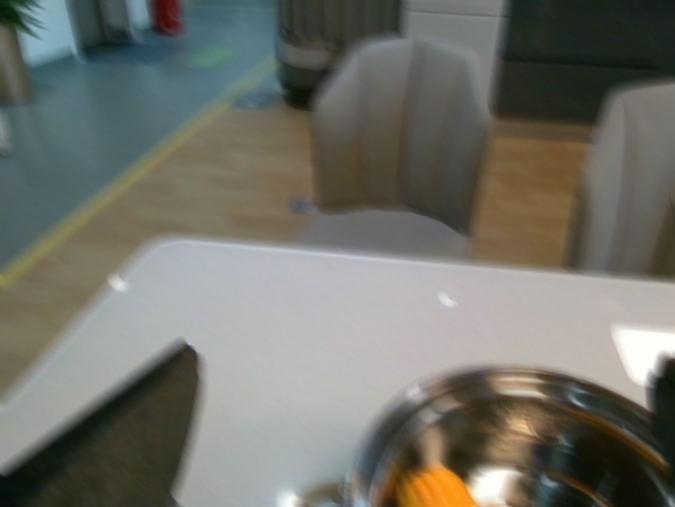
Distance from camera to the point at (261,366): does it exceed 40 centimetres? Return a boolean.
True
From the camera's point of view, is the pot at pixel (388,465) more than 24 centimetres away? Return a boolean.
True
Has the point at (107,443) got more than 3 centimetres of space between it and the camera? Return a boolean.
True
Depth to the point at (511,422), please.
38.2 centimetres
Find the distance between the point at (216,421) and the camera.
55.2 centimetres
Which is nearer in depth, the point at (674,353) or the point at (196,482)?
The point at (196,482)
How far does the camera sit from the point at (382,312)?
70.0 centimetres
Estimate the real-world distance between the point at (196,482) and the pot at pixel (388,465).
22.6 centimetres
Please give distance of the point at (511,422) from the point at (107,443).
35.7 centimetres
